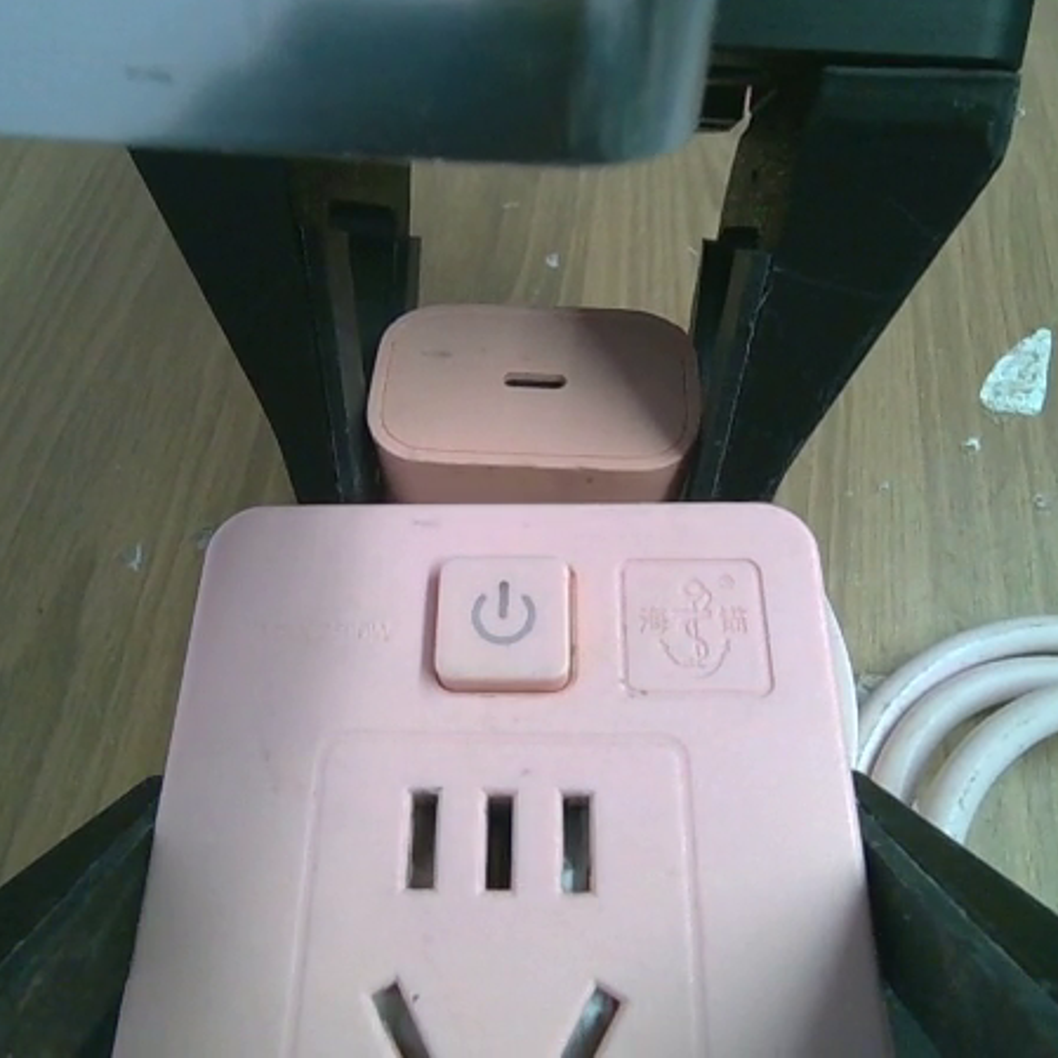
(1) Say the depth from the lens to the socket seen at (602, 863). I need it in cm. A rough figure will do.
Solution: Somewhere near 7 cm.
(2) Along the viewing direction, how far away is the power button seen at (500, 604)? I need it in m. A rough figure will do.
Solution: It's roughly 0.08 m from the lens.
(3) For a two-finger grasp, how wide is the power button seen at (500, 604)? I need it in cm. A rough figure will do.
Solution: I'd put it at 1 cm.
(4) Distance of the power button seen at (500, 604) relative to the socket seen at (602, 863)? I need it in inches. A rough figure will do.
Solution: Approximately 1 in.
